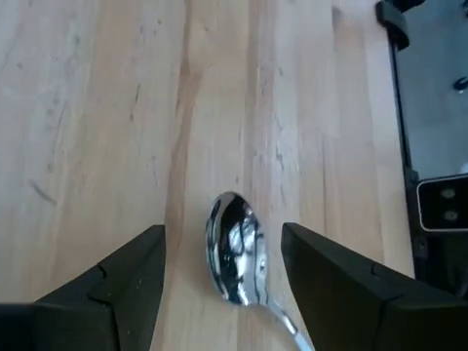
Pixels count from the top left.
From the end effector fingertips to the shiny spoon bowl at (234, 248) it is 4.0 centimeters.
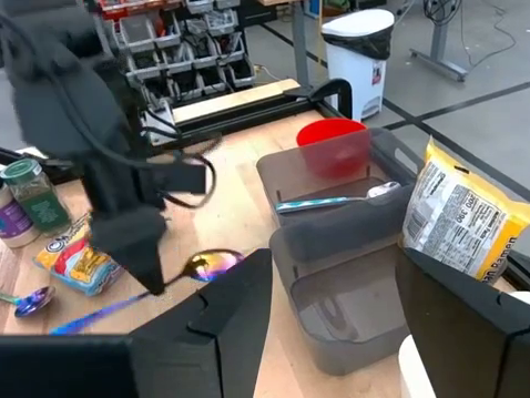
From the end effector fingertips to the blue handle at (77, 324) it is 41.3 centimeters.
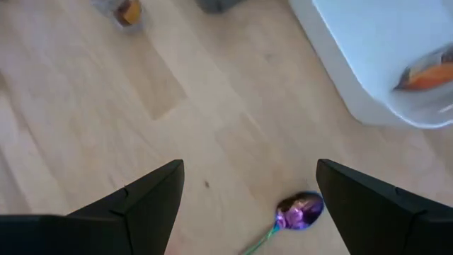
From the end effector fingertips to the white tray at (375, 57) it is 20.6 centimeters.
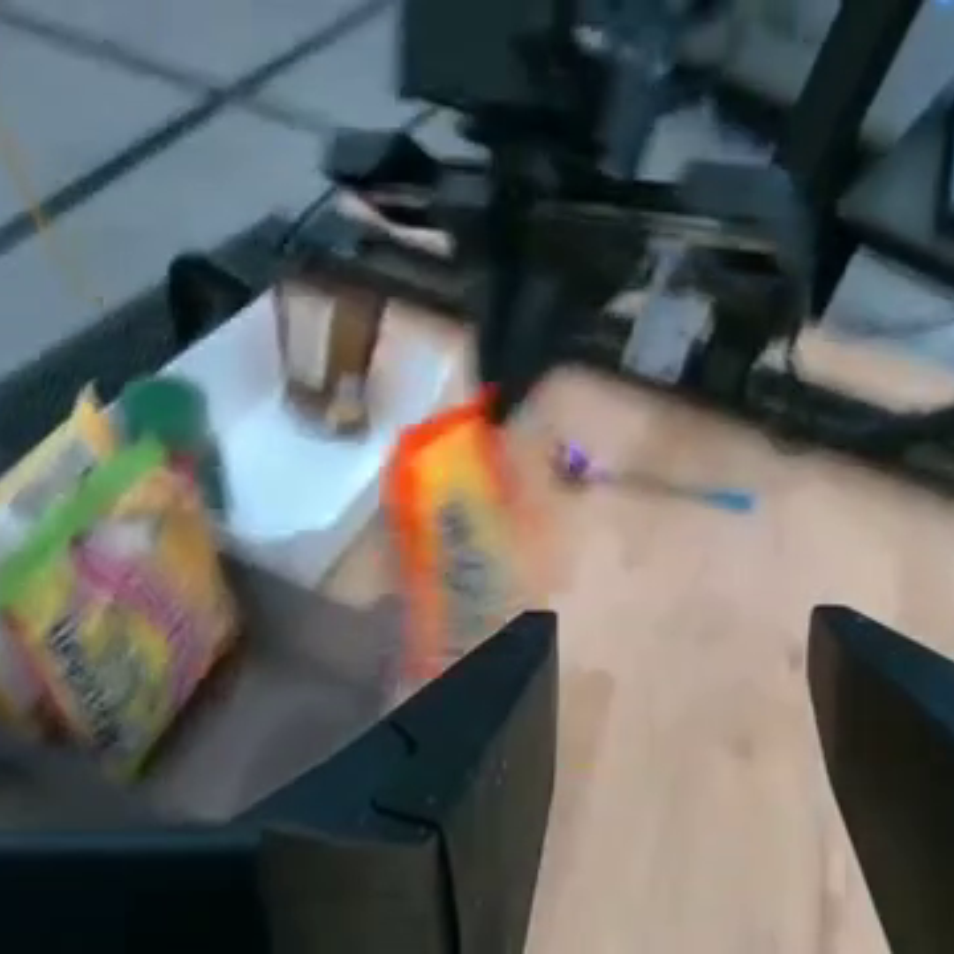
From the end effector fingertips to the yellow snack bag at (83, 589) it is 34.2 centimeters.
